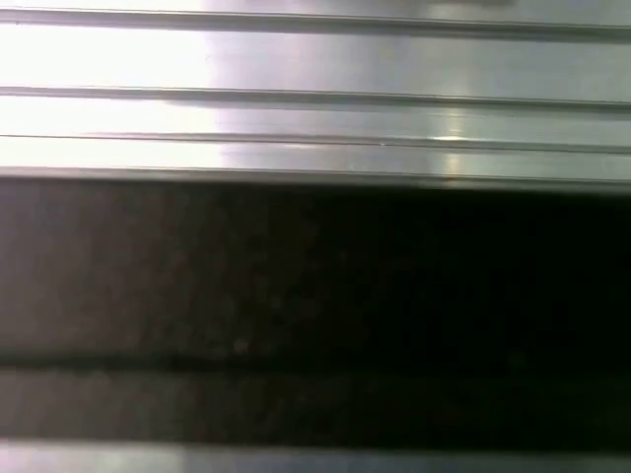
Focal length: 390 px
Operator: How far does the spot at pixel <156, 319> sit from the slatted table at <315, 59>?
Robot: Around 144 millimetres.
Operator: I want to know how far the spot at pixel <163, 129> is from the camera.
Robot: Around 196 millimetres.
Operator: What's the depth of the slatted table at <315, 59> in this frame?
Robot: Around 196 millimetres.
Operator: In this image, which is closer: the spot at pixel <165, 91> or the spot at pixel <272, 450>?
Robot: The spot at pixel <272, 450>.
Operator: Between the spot at pixel <614, 175> and the spot at pixel <156, 319>, which is further from where the shot was taken?
Robot: The spot at pixel <614, 175>.
Operator: In this image, which is closer: the spot at pixel <238, 106> or the spot at pixel <70, 377>?
Robot: The spot at pixel <70, 377>.
